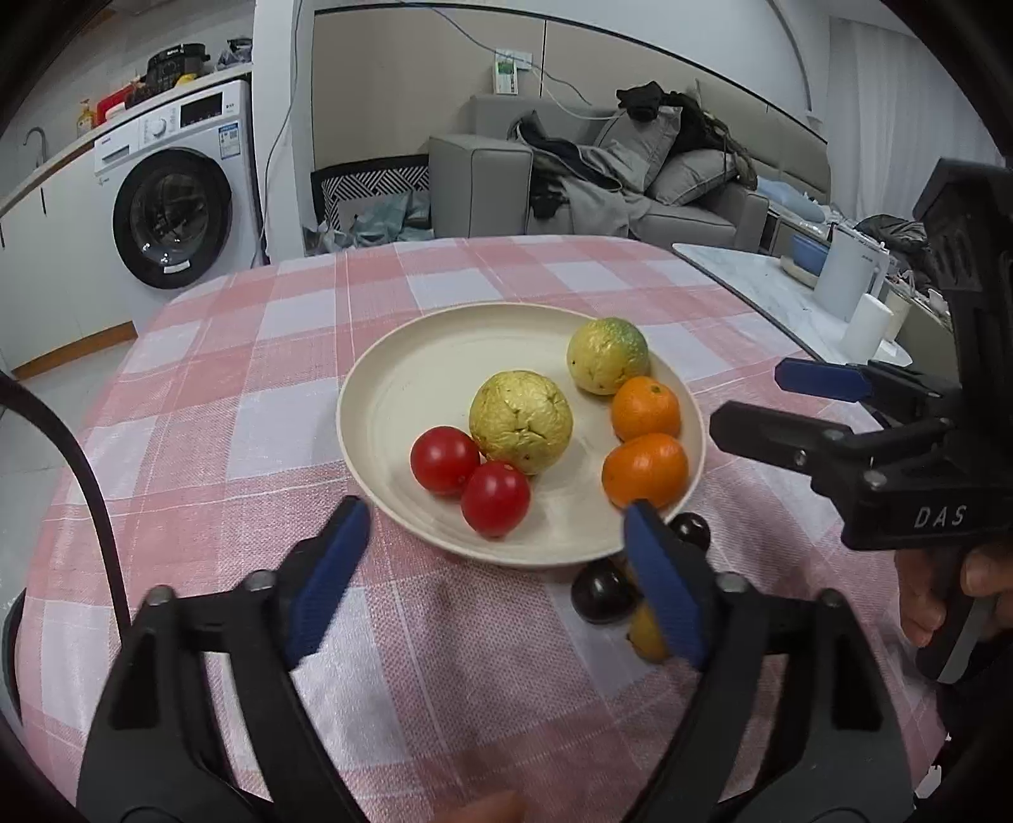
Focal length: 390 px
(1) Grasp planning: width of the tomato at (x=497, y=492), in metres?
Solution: The tomato at (x=497, y=492) has a width of 0.027m.
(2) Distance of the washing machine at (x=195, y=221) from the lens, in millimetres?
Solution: The depth of the washing machine at (x=195, y=221) is 981mm.
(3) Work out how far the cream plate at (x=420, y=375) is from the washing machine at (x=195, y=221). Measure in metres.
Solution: The estimated distance from the washing machine at (x=195, y=221) to the cream plate at (x=420, y=375) is 1.414m.
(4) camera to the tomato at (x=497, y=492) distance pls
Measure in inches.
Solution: The tomato at (x=497, y=492) is at a depth of 5.9in.
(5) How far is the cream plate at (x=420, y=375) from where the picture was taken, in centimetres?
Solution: Relative to the camera, the cream plate at (x=420, y=375) sits at a depth of 24.2cm.
